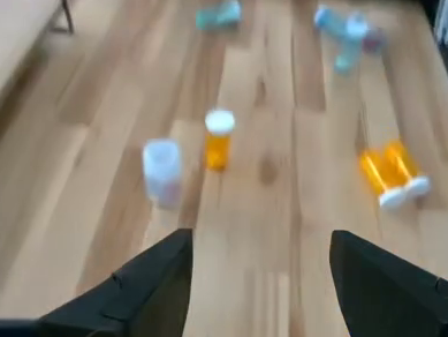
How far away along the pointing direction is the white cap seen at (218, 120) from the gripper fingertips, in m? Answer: The forward distance from the fingertips along the approach axis to the white cap seen at (218, 120) is 0.244 m.
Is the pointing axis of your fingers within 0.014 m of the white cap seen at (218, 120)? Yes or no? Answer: No.
